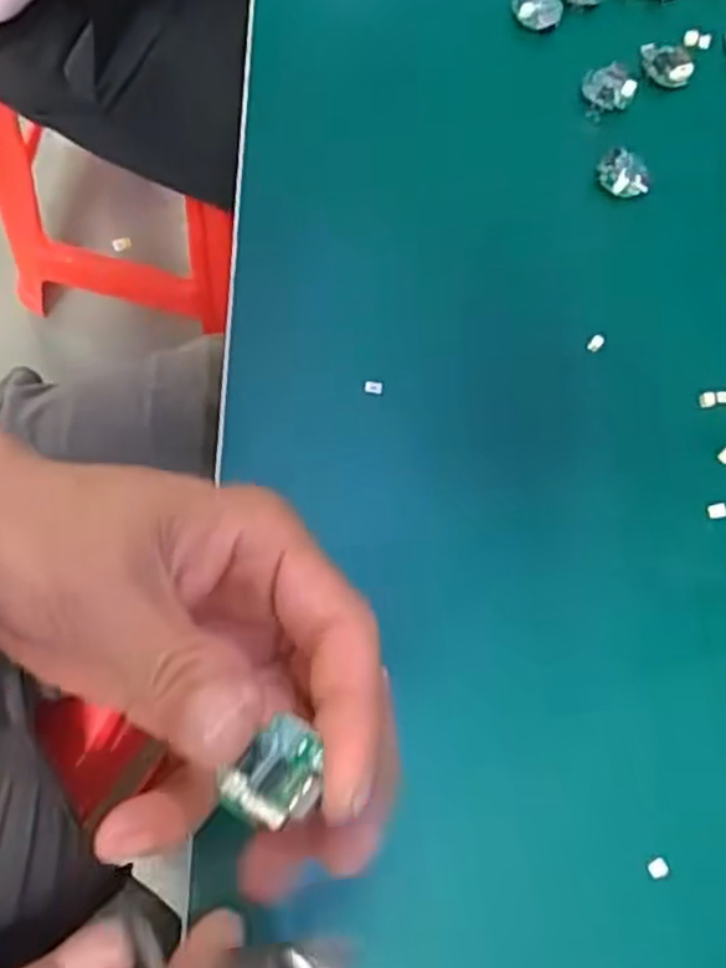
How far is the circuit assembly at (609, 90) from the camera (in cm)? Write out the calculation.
Edges: (580, 88), (637, 88)
Physical size ≈ 2.7 cm
Size in pixels = 637 - 580 = 57 px
Focal length ≈ 830 px
Depth = focal length · physical size / size in pixels = 830 · 2.7 / 57 = 39.3 cm
